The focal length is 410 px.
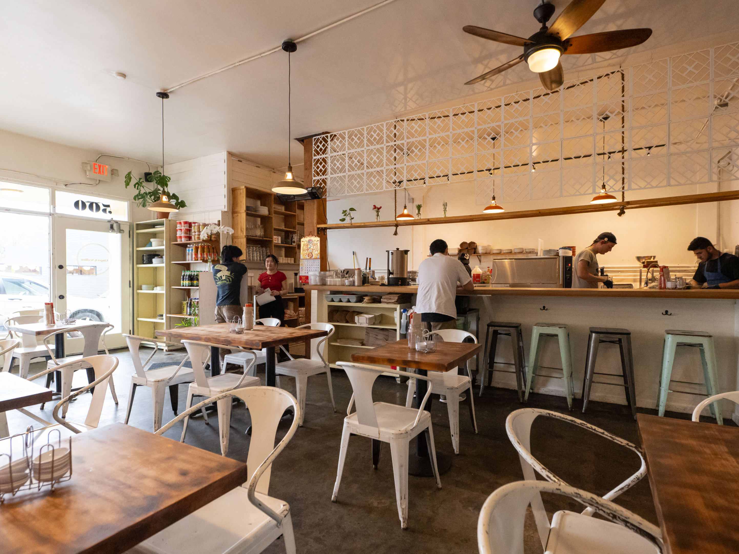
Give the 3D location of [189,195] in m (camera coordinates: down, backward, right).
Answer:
(-1.52, -7.73, -3.36)

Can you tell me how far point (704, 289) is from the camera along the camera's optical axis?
3.71 meters

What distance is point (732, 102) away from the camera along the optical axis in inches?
214

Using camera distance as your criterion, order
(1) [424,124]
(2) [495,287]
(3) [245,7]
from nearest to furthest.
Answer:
(3) [245,7]
(2) [495,287]
(1) [424,124]

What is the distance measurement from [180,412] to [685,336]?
487cm

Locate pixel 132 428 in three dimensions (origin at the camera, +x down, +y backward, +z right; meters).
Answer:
(0.56, -1.53, -0.88)

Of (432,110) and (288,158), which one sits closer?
(432,110)

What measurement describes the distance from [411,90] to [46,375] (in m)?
5.82

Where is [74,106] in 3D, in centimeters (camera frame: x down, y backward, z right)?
(-216, -525, -373)

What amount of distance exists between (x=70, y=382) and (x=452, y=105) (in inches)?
213

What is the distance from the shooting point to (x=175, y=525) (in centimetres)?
150

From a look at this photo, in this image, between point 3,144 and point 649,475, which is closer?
point 649,475

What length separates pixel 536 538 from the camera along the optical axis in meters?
2.14

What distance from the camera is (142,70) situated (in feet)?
14.5

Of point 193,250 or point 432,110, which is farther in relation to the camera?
point 193,250

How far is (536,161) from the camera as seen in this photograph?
7.31 m

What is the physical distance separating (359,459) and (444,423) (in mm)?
1013

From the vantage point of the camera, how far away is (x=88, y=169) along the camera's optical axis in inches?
275

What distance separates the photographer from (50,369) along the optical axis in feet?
8.85

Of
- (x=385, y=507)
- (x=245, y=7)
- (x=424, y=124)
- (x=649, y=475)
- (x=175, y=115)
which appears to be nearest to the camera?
(x=649, y=475)

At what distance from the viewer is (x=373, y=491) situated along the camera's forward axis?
2.59 meters

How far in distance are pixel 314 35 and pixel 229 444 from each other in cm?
363

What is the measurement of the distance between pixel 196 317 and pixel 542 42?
6.27m
